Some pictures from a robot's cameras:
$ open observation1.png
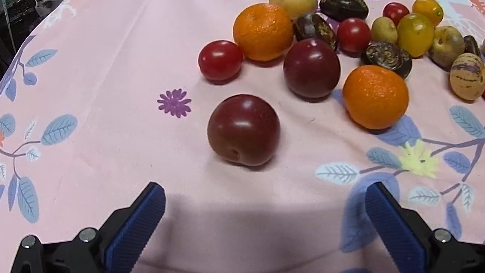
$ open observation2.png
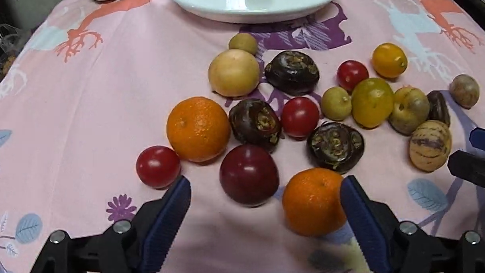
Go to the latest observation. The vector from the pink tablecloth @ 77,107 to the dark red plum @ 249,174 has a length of 19.8 centimeters.
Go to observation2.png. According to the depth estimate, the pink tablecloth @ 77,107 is 20.0 centimeters from the camera.
